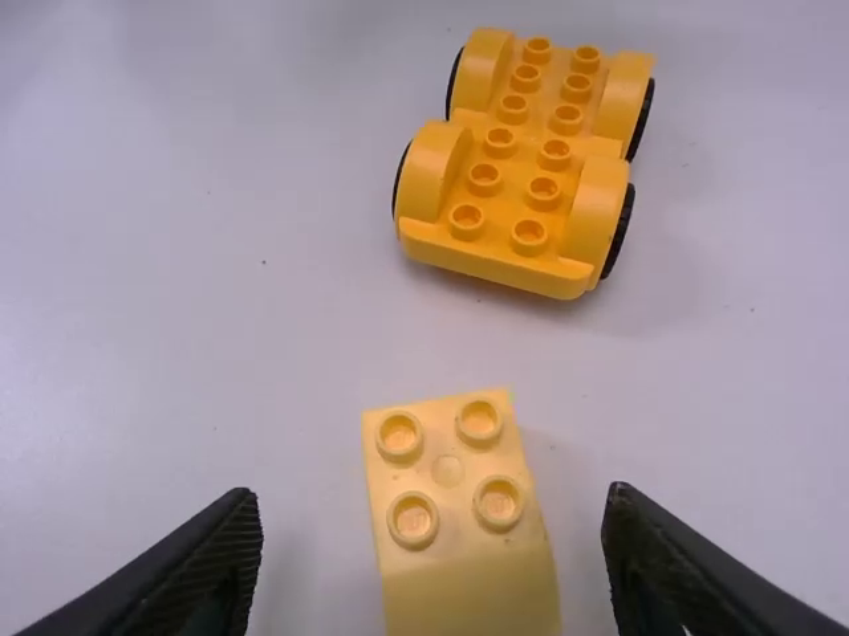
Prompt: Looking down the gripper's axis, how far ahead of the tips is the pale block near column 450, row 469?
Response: 7 millimetres

